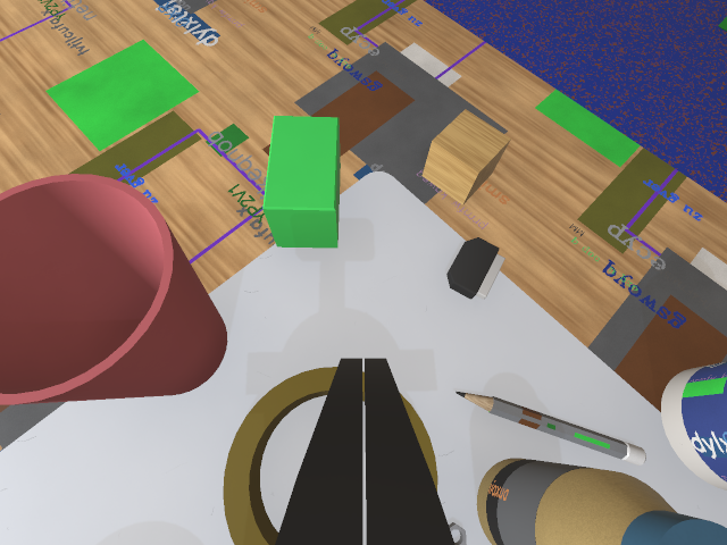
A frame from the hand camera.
How far off is the pencil at (x=559, y=428) from whoever took this picture? I need it in centimetres.
Answer: About 20.7 centimetres.
How far off is the nut at (x=462, y=534) from whoever took this picture? I need it in centimetres.
Answer: About 19.0 centimetres.
How far is the spot at (x=207, y=159) from me, looking through this camera? I need it in centimetres.
Answer: About 27.9 centimetres.
Identify whichever of the bottle at (x=581, y=509) and the block at (x=303, y=182) lies farther from the camera.
Answer: The block.
distance from camera to the cube at (x=464, y=156)? I need it in centimetres.
Answer: About 24.2 centimetres.
In this image, which is closer: the plug at (x=475, y=268) or the spot at (x=94, y=81)?
Answer: The plug at (x=475, y=268).
Is the spot at (x=72, y=135) at a shallower depth than the cup at (x=98, y=296)? (Y/N)
Answer: N.
